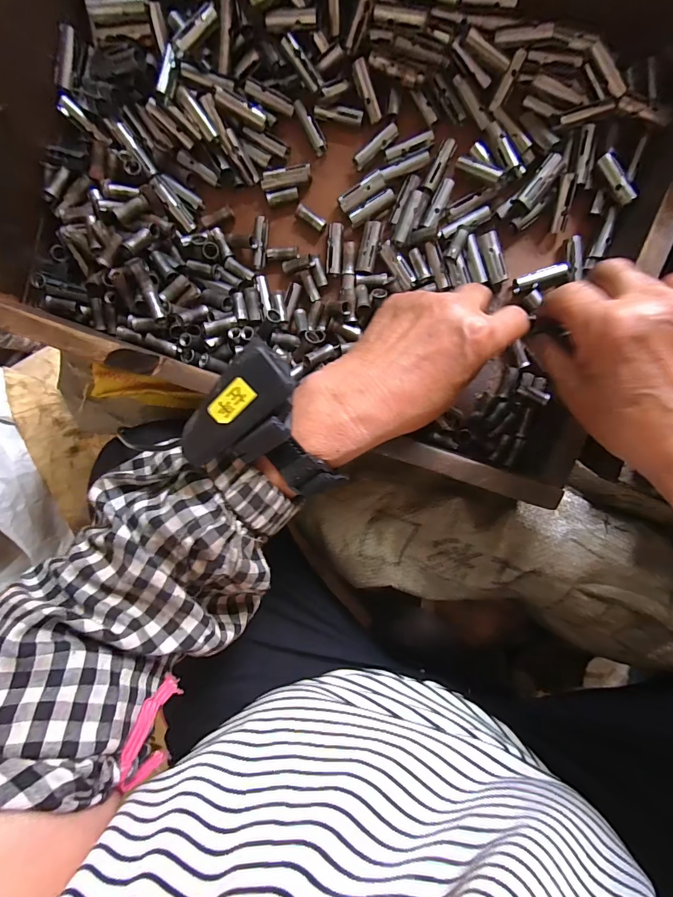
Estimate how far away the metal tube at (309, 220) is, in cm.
31.0
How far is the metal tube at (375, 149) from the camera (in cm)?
29.9
